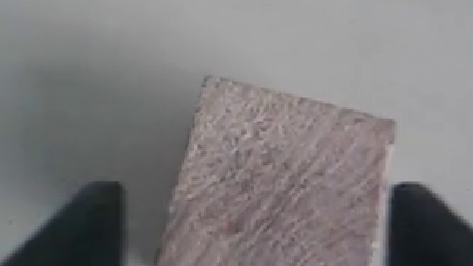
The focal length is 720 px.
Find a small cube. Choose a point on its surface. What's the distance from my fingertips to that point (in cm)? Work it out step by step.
Where the fingertips would meet: pixel (250, 226), depth ≈ 12.0 cm
Small cube: pixel (276, 202), depth ≈ 16.4 cm
Ahead = object depth − fingertip depth = 16.4 − 12.0 = 4.4 cm
Right of the fingertips ≈ 0.6 cm
Down from the fingertips ≈ 0.6 cm
Distance = √(ahead² + right² + down²) = √(4.4² + 0.6² + 0.6²) = 4.5 cm
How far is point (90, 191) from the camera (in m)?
0.111
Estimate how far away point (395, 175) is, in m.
0.218
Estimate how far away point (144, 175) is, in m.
0.216
